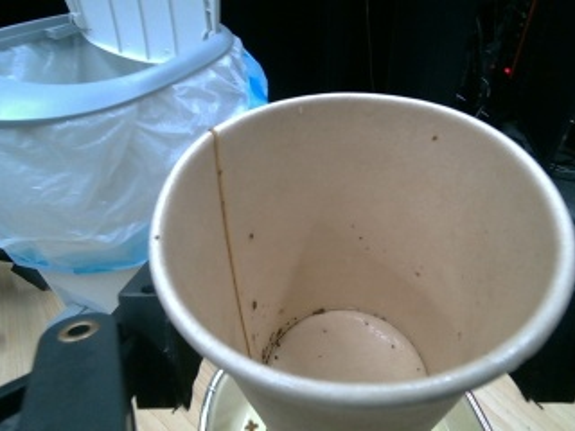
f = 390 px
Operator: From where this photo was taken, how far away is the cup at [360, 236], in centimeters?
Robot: 11.5 cm.
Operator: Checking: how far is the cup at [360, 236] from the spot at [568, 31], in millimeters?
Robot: 1731 mm.
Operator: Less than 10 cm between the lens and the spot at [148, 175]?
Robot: No.
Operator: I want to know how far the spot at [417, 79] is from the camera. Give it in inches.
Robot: 59.4 in.
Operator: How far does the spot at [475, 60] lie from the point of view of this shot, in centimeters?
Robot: 165.1 cm.
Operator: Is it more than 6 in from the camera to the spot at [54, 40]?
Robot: Yes.
